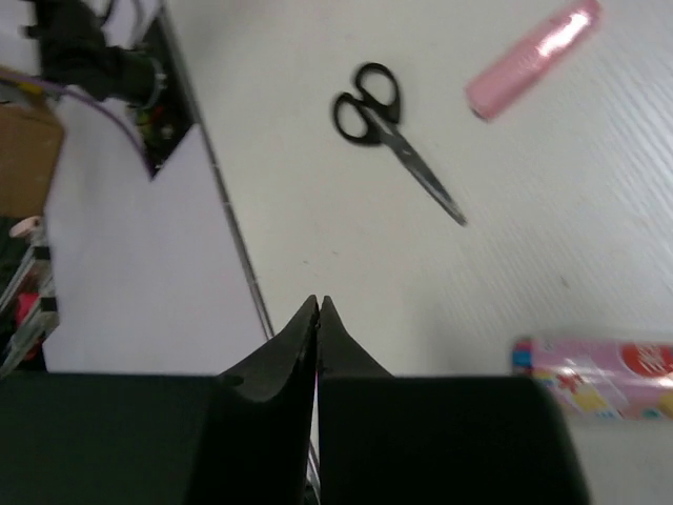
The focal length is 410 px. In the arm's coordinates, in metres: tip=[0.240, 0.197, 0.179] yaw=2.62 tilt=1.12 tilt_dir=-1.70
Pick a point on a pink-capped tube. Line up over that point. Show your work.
Pink-capped tube: at (527, 62)
Going straight down, the gripper lands at: (477, 302)
Error right in the image ≈ 0.041 m
Error up in the image ≈ 0.152 m
Image right, in the arm's axes = (cos(yaw), sin(yaw)) = (cos(2.62), sin(2.62)) = (-0.867, 0.498)
Image up, in the arm's axes = (-sin(yaw), cos(yaw)) = (-0.498, -0.867)
Move = error right · image right + error up · image up = 0.041 · (-0.867, 0.498) + 0.152 · (-0.498, -0.867) = (-0.111, -0.111) m
Target = tip + move = (0.240, 0.197) + (-0.111, -0.111) = (0.129, 0.086) m
Distance to move = √((-0.111)² + (-0.111)²) = 0.157 m
Lined up to begin with (within 0.02 m)? 0.157 ≥ 0.02, so no
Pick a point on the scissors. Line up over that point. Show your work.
Scissors: at (374, 113)
Going straight down, the gripper lands at: (477, 302)
Error right in the image ≈ -0.075 m
Error up in the image ≈ 0.151 m
Image right, in the arm's axes = (cos(yaw), sin(yaw)) = (cos(2.62), sin(2.62)) = (-0.867, 0.498)
Image up, in the arm's axes = (-sin(yaw), cos(yaw)) = (-0.498, -0.867)
Move = error right · image right + error up · image up = -0.075 · (-0.867, 0.498) + 0.151 · (-0.498, -0.867) = (-0.010, -0.168) m
Target = tip + move = (0.240, 0.197) + (-0.010, -0.168) = (0.230, 0.029) m
Distance to move = √((-0.010)² + (-0.168)²) = 0.168 m
Lined up to begin with (within 0.02 m)? 0.168 ≥ 0.02, so no
